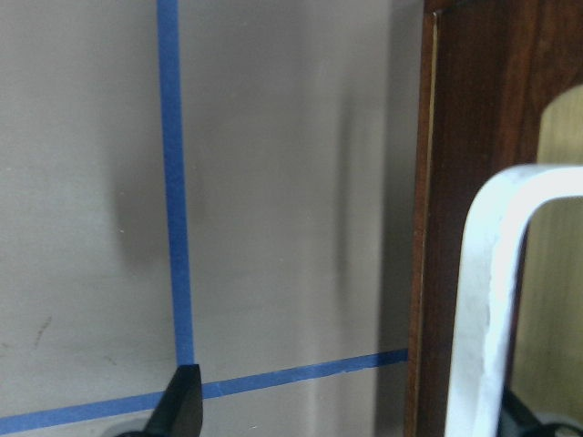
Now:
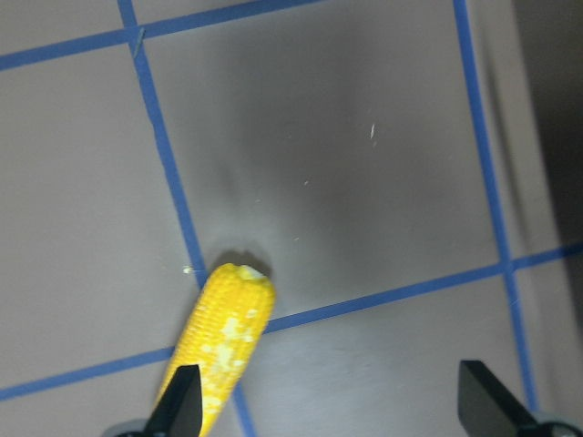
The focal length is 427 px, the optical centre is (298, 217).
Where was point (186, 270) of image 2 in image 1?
out of view
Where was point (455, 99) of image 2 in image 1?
[148, 158]
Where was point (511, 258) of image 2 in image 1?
[208, 378]
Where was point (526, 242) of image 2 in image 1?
[232, 359]
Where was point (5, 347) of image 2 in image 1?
out of view
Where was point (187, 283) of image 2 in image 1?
out of view
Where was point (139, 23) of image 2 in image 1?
out of view
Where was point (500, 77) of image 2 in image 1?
[222, 141]
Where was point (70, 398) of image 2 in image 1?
out of view
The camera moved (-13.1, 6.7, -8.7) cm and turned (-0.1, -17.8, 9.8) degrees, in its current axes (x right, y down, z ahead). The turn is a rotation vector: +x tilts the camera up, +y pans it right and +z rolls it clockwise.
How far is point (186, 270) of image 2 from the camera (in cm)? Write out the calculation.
Match in image 1: out of view, so can't triangulate
Estimated depth ~ 32.8 cm
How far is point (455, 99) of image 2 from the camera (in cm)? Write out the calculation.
Match in image 1: (148, 158)
Lens distortion: small
With the camera's turn undone = (148, 158) rotated by (0.1, 17.8, -9.8) degrees = (278, 175)
Shift in x = 278 - 455 = -177 px
Pixels from centre = 278 - 298 = -20 px
Depth = (focal length * move right - pixels from centre * move ahead) / shift = (427 * (-13.1) - (-20) * (-8.7)) / (-177) = (-5593.7 - 174) / (-177) = -5767.7 / (-177) = 32.6 cm
